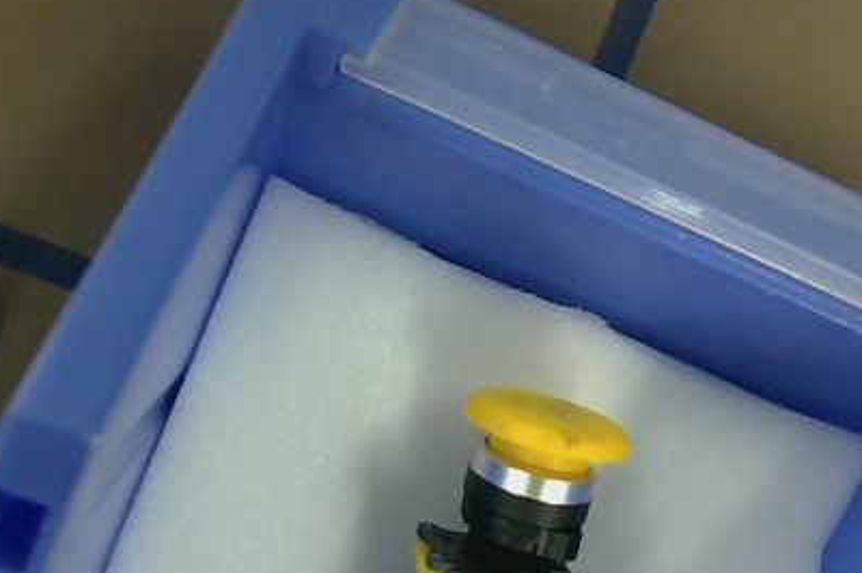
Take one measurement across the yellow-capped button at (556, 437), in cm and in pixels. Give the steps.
Physical size ≈ 3.8 cm
Edge pixels: (467, 415), (628, 455)
Apparent size = √((628 - 467)² + (455 - 415)²) = 166 px
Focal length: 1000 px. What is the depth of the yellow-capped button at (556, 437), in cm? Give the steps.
Distance from the camera = focal length × physical size / apparent size = 1000 × 3.8 / 166 = 22.9 cm
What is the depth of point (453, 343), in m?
0.24
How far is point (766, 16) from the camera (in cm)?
27.0
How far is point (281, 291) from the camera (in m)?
0.24
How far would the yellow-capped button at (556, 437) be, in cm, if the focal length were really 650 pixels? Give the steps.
Distance from the camera = focal length × physical size / apparent size = 650 × 3.8 / 166 = 14.9 cm
